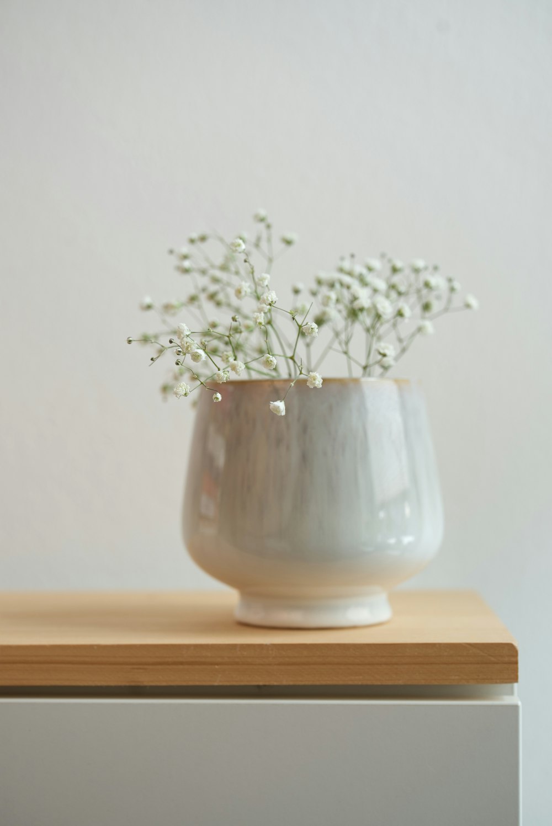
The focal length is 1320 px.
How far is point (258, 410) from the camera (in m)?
0.582
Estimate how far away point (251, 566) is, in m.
0.577
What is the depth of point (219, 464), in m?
0.592
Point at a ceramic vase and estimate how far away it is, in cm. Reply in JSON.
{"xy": [312, 497], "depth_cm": 57.3}
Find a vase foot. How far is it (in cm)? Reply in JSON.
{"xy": [313, 611], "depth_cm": 58.3}
